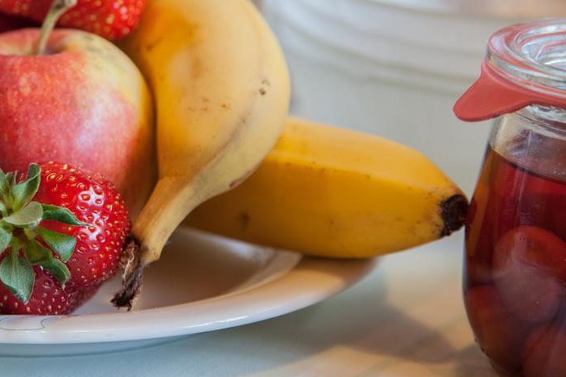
**How far is it from the bunch of banana at (263, 147) over to the red apple at (36, 113) in inches?**
2.8

**Determine the physical width of the bunch of banana at (263, 147). Give it in inches.**
4.2

